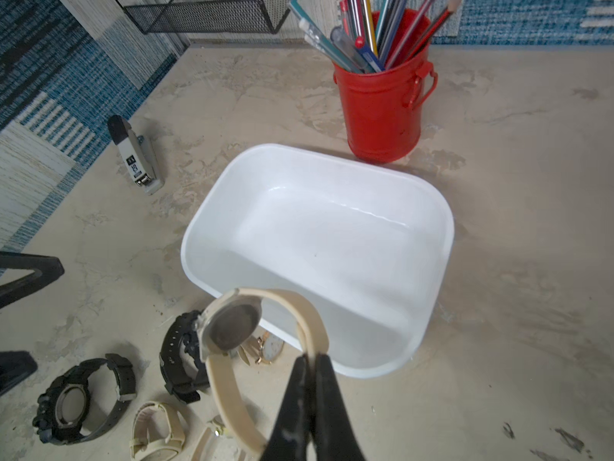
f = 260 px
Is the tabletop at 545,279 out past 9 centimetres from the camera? yes
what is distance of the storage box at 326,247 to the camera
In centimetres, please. 30.0 centimetres
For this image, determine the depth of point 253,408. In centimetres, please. 25.4 centimetres
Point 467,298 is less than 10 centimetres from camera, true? no
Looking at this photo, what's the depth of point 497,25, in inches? 14.3 inches
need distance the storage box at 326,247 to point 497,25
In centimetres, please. 39.0 centimetres
